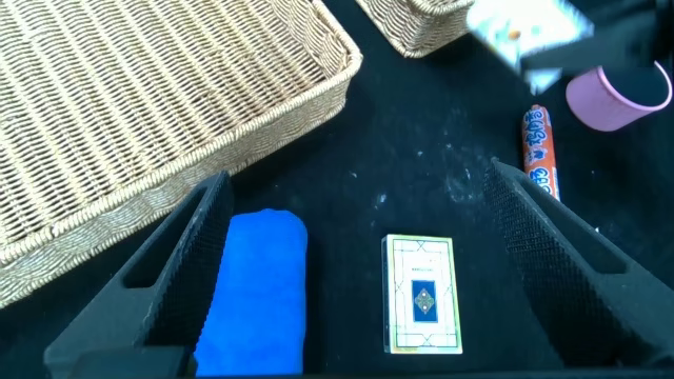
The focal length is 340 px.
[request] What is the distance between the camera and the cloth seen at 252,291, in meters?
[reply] 0.23 m
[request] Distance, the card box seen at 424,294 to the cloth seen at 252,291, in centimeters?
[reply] 14 cm
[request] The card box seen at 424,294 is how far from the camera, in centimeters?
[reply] 28 cm
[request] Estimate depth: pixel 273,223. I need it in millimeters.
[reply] 247 mm
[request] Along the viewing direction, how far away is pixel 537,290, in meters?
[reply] 0.09 m
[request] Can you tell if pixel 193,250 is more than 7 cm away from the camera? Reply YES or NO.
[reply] YES
